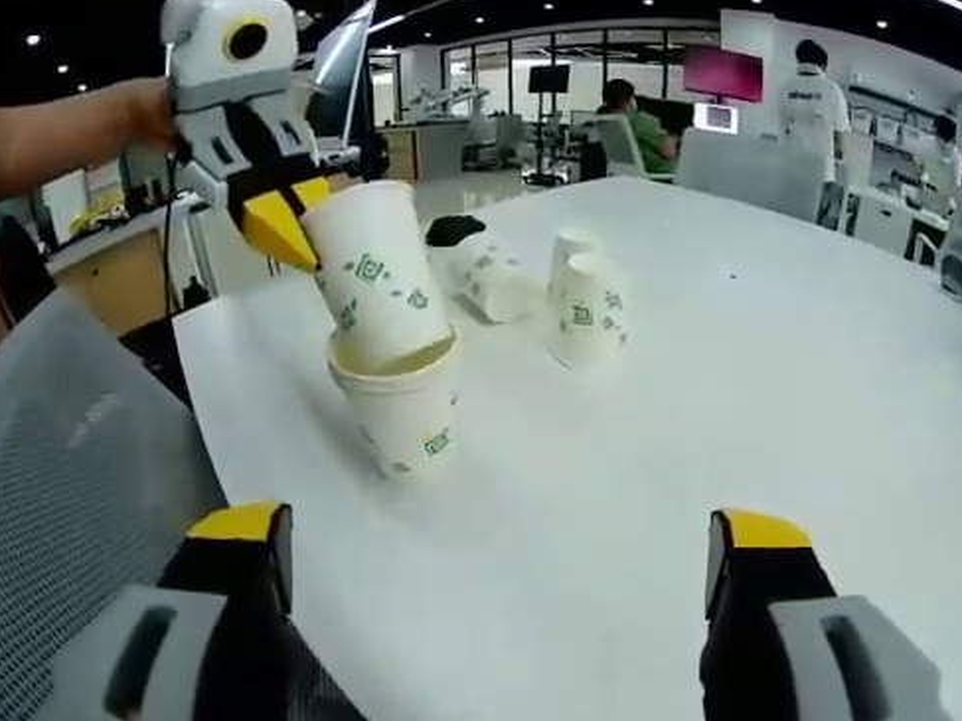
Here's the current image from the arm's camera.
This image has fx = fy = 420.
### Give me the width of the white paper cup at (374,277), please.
A grasp on the white paper cup at (374,277) requires a jaw opening of about 5.4 centimetres.

